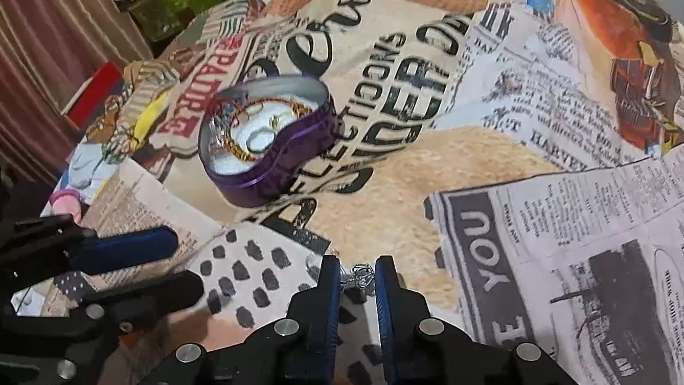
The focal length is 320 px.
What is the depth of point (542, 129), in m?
0.175
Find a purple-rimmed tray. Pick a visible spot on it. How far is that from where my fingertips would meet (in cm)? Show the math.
Where the fingertips would meet: at (354, 276), depth: about 12.9 cm
Purple-rimmed tray: at (249, 188), depth: about 18.9 cm
Forward = object depth - fingertip depth = 18.9 - 12.9 = 6.0 cm
Right of the fingertips: about -6.4 cm
Down from the fingertips: about -3.7 cm
Distance = sqrt(forward^2 + right^2 + down^2) = sqrt(6.0^2 + (-6.4)^2 + (-3.7)^2) = 9.5 cm
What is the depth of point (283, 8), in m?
0.446
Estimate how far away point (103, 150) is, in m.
0.614
